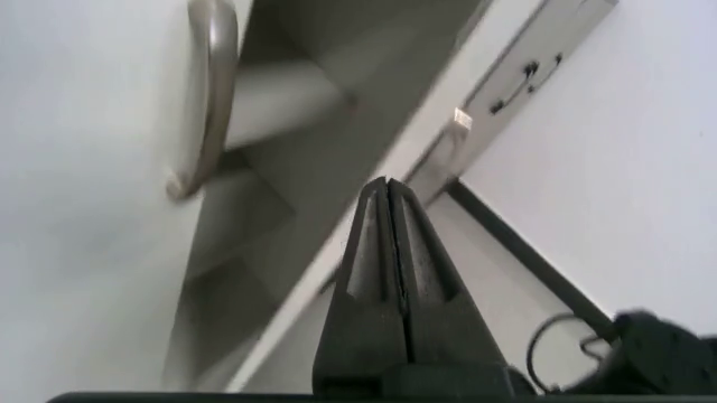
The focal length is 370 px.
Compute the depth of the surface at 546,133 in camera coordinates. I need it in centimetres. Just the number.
90.7
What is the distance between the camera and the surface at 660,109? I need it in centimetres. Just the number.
77.7
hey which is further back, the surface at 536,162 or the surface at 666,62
surface at 536,162
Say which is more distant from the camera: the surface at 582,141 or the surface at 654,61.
surface at 582,141
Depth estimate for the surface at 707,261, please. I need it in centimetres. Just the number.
81.2
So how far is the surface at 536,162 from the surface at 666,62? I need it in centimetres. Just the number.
32.4
